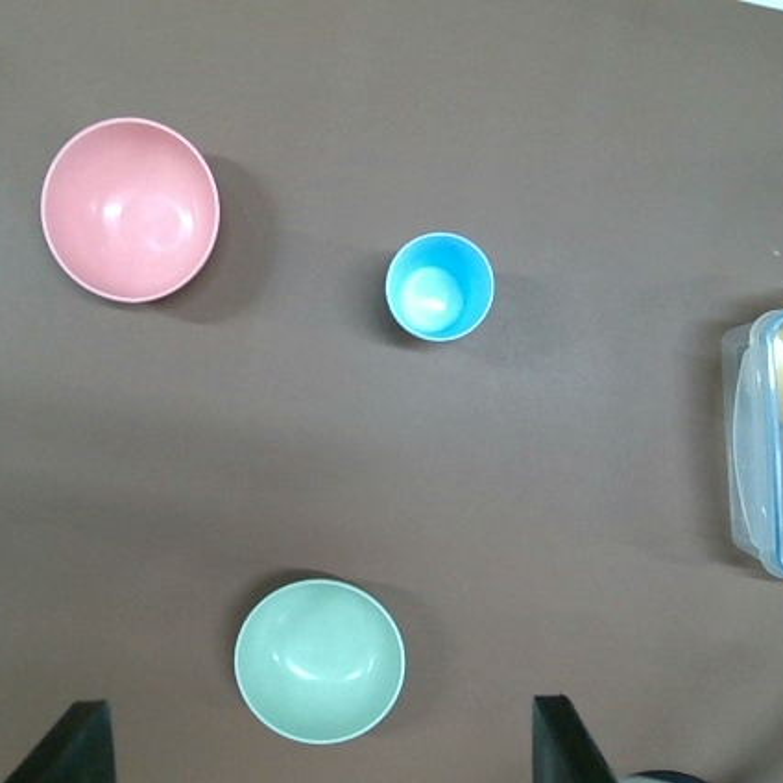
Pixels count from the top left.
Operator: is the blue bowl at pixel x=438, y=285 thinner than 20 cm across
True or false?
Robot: true
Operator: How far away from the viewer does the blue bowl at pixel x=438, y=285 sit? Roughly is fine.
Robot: 0.58 m
